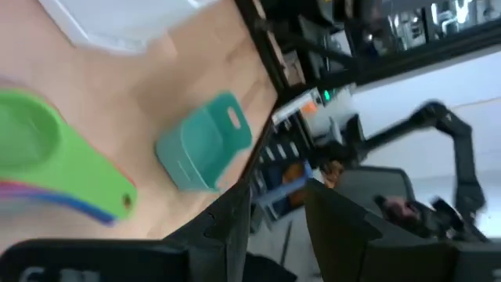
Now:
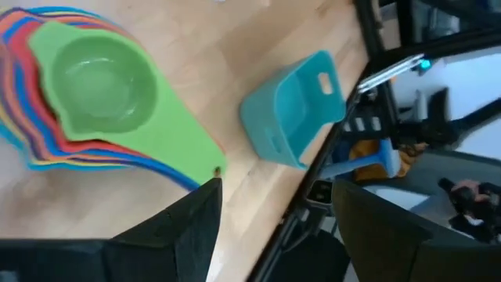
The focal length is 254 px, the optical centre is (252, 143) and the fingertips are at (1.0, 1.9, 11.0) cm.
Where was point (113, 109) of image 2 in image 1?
[19, 152]
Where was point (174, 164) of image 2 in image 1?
[82, 195]
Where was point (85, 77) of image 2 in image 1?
out of view
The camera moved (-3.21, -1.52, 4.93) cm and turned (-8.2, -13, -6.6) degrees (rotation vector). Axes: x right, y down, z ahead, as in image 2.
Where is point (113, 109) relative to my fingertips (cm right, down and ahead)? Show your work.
Same point in image 1: (19, 152)
Lens distortion: small
Corrected for the turn = (19, 152) rotated by (8.2, 13, 6.6) degrees = (109, 97)
Disparity in y = 97 - 109 = -12 px
Pixels from centre = 97 - 143 = -46 px
Depth = (focal length * move down - pixels from centre * move ahead) / disparity = (254 * (-1.52) - (-46) * 4.93) / (-12) = (-386.08 - (-226.78)) / (-12) = -159.3 / (-12) = 13.3 cm
Right of the camera = (x - centre x) * depth / focal length = (113 - 252) * 13.3 / 254 = -7.3 cm
Down from the camera = (y - centre y) * depth / focal length = (109 - 143) * 13.3 / 254 = -1.8 cm
From the fingertips = (right, down, depth) - fingertips = (-7.3, -1.8, 13.3) - (1.0, 1.9, 11.0) = (-8.3, -3.7, 2.3) cm
Is that point where the fingertips would close? no
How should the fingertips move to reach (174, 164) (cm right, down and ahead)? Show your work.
Same point in image 1: (82, 195)
Lens distortion: small
Corrected for the turn = (82, 195) rotated by (8.2, 13, 6.6) degrees = (155, 140)
Disparity in y = 140 - 164 = -24 px
Pixels from centre = 140 - 143 = -3 px
Depth = (focal length * move down - pixels from centre * move ahead) / disparity = (254 * (-1.52) - (-3) * 4.93) / (-24) = (-386.08 - (-14.79)) / (-24) = -371.29 / (-24) = 15.5 cm
Right of the camera = (x - centre x) * depth / focal length = (174 - 252) * 15.5 / 254 = -4.8 cm
Down from the camera = (y - centre y) * depth / focal length = (164 - 143) * 15.5 / 254 = 1.3 cm
From the fingertips = (right, down, depth) - fingertips = (-4.8, 1.3, 15.5) - (1.0, 1.9, 11.0) = (-5.8, -0.6, 4.5) cm
Is that point where the fingertips would close? no
